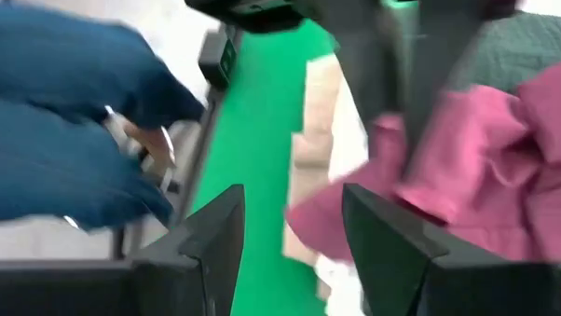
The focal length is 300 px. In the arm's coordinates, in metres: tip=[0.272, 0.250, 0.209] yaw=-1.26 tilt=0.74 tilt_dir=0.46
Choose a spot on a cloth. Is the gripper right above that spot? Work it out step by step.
Cloth: pixel (497, 182)
Spot straight below the gripper: (299, 218)
Gap right in the picture ~ 0.115 m
Gap up in the picture ~ 0.021 m
Picture right, in the arm's axes = (cos(yaw), sin(yaw)) = (cos(-1.26), sin(-1.26)) = (0.306, -0.952)
Picture up, in the arm's axes = (-sin(yaw), cos(yaw)) = (0.952, 0.306)
Move = gap right * picture right + gap up * picture up = 0.115 * (0.306, -0.952) + 0.021 * (0.952, 0.306) = (0.055, -0.103) m
New position = tip + move = (0.272, 0.250) + (0.055, -0.103) = (0.327, 0.147) m
Distance to move = sqrt(0.055**2 + (-0.103)**2) = 0.117 m
Lined up (within 0.02 m)? 0.117 >= 0.02, so no
